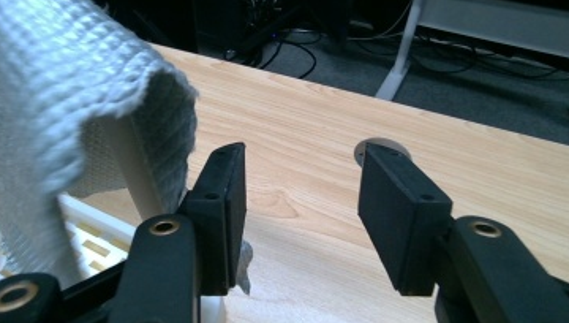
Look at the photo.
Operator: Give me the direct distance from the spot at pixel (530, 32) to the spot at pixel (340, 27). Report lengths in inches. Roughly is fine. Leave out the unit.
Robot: 27
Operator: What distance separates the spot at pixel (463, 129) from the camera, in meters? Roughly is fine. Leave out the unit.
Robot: 0.33
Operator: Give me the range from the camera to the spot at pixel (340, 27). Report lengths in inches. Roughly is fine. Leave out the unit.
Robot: 56
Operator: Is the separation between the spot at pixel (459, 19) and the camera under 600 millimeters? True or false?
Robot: false
